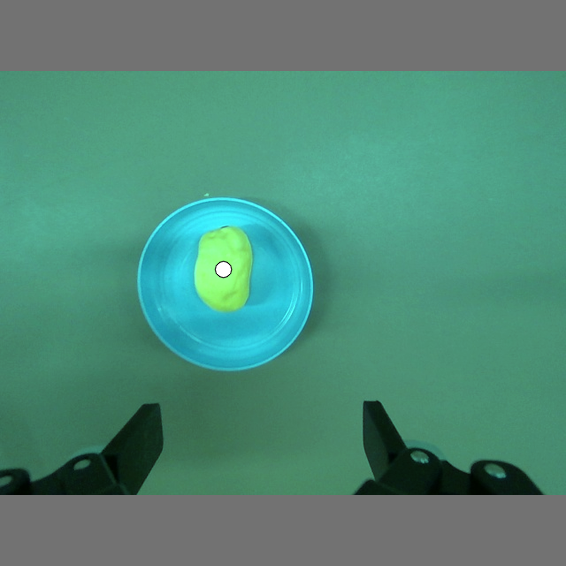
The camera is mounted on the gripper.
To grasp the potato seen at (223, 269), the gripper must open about 5.8 centimeters.
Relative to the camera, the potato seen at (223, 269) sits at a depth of 35.4 centimeters.
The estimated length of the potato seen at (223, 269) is 8.9 centimeters.
